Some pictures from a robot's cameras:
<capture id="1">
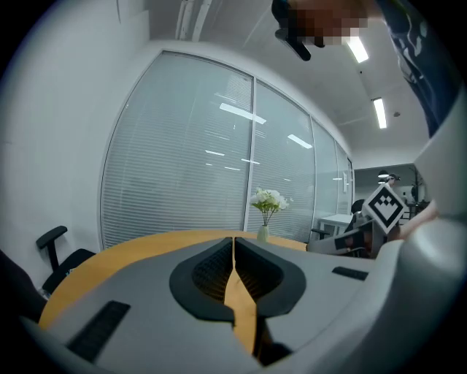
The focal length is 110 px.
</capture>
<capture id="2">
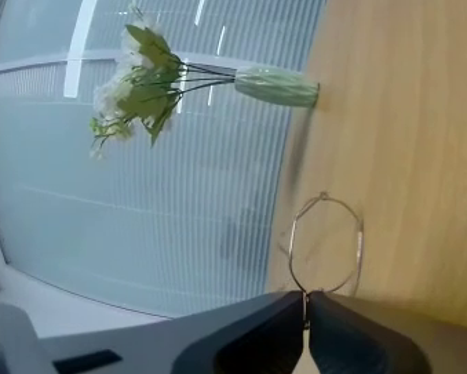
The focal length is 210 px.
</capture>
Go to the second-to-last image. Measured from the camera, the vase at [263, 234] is 48 cm away.
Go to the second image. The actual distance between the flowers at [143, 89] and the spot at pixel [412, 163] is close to 29 cm.
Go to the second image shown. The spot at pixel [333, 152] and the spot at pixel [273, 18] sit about 64 cm from each other.
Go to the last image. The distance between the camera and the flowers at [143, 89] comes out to 25 cm.
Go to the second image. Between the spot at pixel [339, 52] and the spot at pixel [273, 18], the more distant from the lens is the spot at pixel [273, 18].
